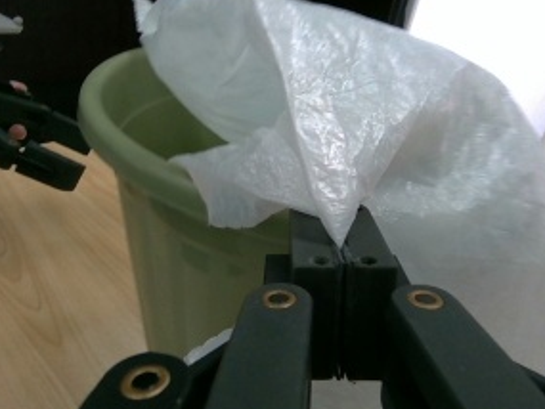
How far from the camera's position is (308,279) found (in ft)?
0.259

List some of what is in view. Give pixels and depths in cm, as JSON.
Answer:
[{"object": "bag", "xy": [335, 142], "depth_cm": 10.9}, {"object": "bin", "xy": [173, 257], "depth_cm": 15.7}]

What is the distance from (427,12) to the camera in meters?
1.662

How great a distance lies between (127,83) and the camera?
0.725ft

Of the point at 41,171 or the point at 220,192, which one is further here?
the point at 41,171

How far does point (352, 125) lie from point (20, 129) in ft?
1.104

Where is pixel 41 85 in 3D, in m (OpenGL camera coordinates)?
(-0.624, 0.323, -1.147)

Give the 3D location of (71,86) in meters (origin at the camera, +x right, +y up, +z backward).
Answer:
(-0.564, 0.331, -1.194)

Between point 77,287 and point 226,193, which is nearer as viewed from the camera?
point 226,193

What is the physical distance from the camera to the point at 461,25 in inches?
63.25

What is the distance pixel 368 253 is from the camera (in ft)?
0.268

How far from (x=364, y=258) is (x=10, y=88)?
376 mm

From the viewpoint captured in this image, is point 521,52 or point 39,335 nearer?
point 39,335

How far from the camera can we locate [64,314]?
1.047 feet

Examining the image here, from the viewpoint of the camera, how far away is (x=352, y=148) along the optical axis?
108 mm

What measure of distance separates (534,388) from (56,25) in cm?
128.9

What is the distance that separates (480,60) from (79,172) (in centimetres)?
171.4

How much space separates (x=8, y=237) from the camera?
38.0 centimetres
